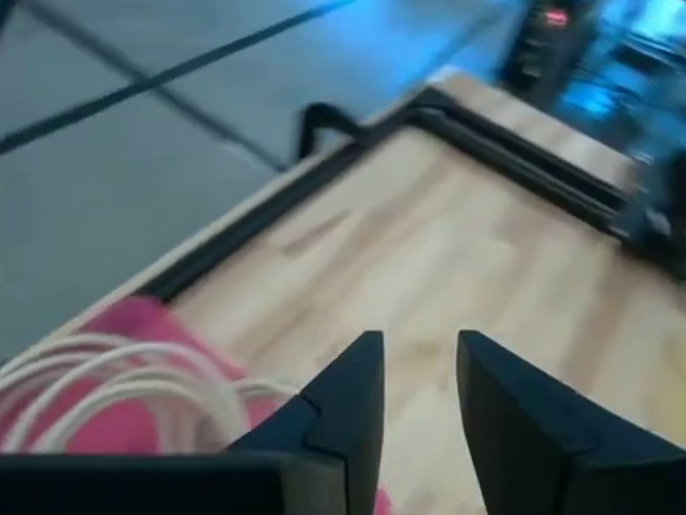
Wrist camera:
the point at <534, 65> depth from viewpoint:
86.2 inches
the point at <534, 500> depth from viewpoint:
2.6 inches
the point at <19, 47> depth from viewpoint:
87.0 inches
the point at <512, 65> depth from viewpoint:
91.0 inches
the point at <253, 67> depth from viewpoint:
92.6 inches
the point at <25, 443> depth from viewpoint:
12.5 inches
